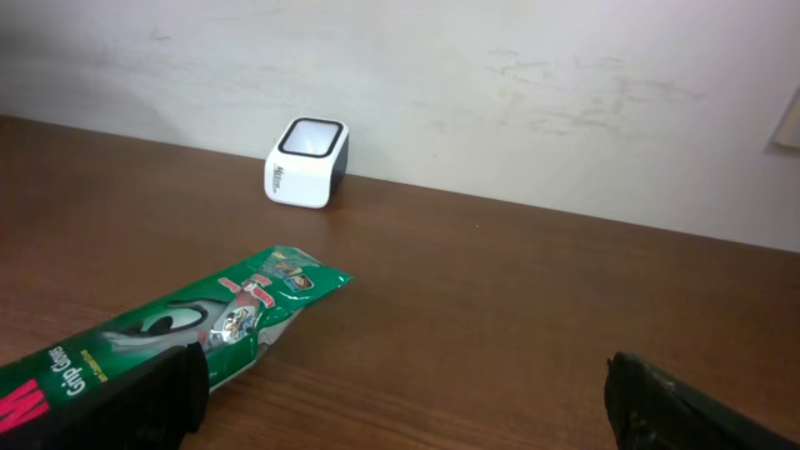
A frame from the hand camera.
measured depth of the green packet at pixel (263,281): 32.2 cm
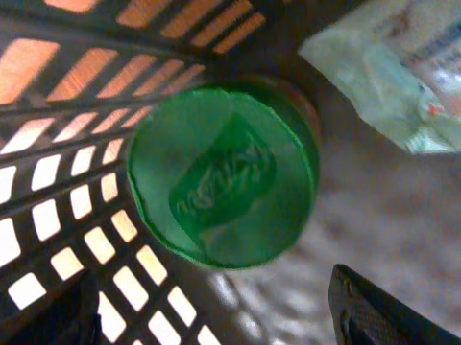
measured depth of the green-lidded jar at pixel (225,157): 10.6 cm
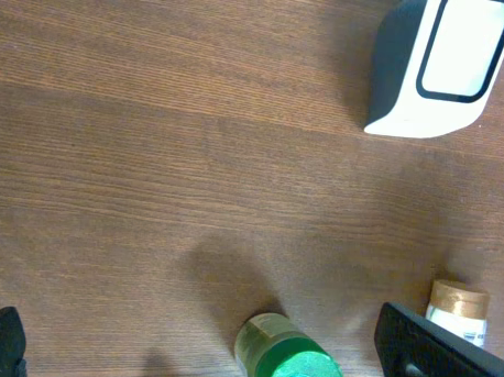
measured depth of the green-lidded jar at pixel (287,367): 27.1 cm
